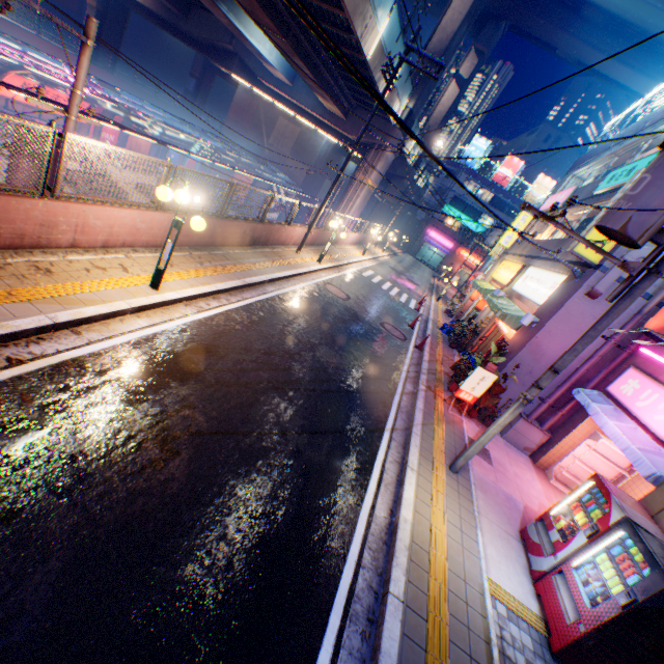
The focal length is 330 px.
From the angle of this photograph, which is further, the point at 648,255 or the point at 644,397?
the point at 644,397

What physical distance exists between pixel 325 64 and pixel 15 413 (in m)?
23.7

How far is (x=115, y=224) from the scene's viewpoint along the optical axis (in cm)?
734

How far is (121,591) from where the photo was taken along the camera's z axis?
320 centimetres

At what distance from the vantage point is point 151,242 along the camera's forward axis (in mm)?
8586

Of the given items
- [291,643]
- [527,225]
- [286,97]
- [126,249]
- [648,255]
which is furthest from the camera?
[286,97]

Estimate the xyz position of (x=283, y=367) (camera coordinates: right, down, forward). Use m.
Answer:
(-1.14, 0.85, 7.88)

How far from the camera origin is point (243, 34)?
2052 cm

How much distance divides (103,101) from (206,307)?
17.0 meters

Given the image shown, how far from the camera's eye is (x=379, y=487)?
6293mm

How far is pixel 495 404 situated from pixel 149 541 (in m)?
10.7

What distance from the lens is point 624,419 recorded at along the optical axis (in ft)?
26.9

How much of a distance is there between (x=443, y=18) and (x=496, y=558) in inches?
1273

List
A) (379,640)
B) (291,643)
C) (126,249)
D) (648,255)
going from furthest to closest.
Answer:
1. (126,249)
2. (648,255)
3. (379,640)
4. (291,643)

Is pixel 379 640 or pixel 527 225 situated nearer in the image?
pixel 379 640

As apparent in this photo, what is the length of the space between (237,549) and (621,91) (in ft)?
169

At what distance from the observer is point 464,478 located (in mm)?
7715

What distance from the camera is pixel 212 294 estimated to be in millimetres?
8734

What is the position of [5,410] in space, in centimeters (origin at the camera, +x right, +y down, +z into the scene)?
(-389, 93, 395)

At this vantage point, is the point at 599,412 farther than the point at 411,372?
No

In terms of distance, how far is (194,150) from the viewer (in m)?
38.3

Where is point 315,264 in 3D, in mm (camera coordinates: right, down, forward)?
(-809, -3419, 16703)

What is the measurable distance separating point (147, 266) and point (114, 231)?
955 mm
